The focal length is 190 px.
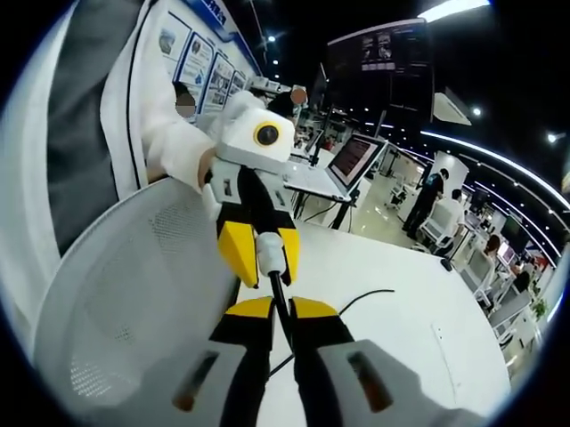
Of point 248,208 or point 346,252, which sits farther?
point 346,252

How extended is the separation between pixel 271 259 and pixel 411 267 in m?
0.790

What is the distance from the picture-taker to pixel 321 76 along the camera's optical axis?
3.812ft

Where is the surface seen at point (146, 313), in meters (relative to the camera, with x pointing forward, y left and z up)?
(0.156, 0.165, -0.118)

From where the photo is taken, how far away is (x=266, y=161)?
19.6cm

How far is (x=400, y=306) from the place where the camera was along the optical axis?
17.05 inches

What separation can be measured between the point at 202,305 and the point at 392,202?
5.053m

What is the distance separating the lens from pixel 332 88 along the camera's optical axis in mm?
773

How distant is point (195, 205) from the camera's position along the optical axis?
0.278m

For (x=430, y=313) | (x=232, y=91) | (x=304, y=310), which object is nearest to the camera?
(x=304, y=310)

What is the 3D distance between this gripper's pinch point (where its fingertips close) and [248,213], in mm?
76

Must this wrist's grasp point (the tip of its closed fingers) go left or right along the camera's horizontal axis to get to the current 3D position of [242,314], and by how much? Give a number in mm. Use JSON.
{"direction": "left", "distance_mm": 25}

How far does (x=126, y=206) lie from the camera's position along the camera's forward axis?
151 mm

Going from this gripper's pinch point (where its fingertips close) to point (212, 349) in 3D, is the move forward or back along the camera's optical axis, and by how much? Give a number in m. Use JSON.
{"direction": "back", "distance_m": 0.074}

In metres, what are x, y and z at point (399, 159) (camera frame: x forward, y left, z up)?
(5.040, -3.673, 1.768)

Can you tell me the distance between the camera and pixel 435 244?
8.009ft

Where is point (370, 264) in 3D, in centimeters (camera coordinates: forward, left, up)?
(59.1, -29.7, -17.4)

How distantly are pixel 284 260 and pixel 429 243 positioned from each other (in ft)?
11.900

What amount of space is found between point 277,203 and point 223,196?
5.3 cm

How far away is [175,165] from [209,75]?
2.726 m

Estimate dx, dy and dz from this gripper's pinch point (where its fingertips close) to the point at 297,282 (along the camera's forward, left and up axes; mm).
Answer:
(309, -26, -102)

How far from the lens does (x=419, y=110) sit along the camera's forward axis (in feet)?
1.252

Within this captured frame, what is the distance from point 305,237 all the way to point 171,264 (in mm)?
463

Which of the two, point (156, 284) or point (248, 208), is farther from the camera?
point (156, 284)

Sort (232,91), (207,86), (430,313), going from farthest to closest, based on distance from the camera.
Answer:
(232,91), (207,86), (430,313)

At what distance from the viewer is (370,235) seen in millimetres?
2763

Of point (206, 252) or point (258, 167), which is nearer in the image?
point (258, 167)
